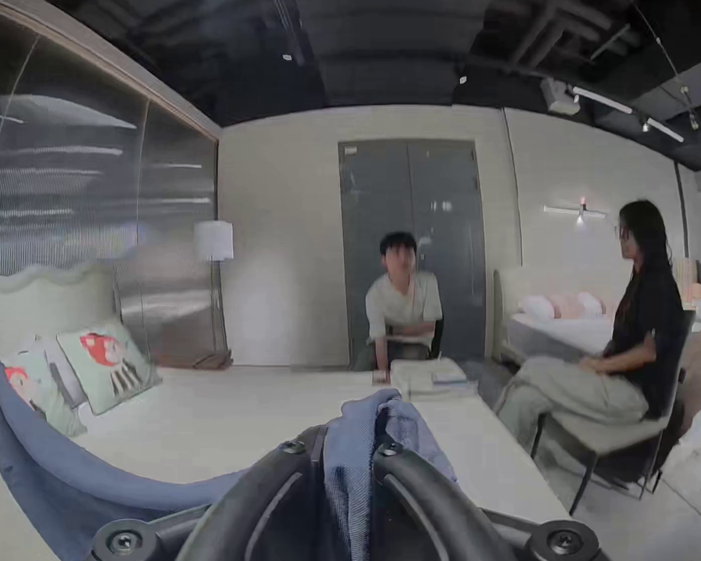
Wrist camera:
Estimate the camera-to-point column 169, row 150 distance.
6.8 ft.

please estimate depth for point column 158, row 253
6.4 ft from the camera.

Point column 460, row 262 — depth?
About 9.0 ft from the camera.

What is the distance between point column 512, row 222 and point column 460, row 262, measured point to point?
Around 2.4 ft.

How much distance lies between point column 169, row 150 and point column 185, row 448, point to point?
8.1 ft or so.

